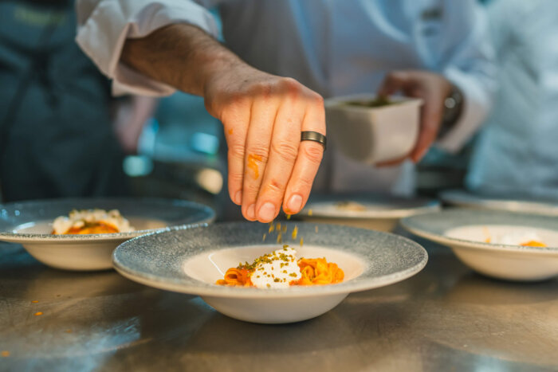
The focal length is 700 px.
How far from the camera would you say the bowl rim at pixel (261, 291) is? 0.504 metres.
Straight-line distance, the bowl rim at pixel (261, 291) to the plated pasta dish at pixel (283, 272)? 0.092 metres.
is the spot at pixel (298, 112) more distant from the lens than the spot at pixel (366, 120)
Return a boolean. False
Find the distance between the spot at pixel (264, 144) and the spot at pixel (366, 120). 0.252 metres.
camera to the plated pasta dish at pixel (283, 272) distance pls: 0.595 metres.
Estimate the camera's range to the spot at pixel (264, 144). 0.584 metres.
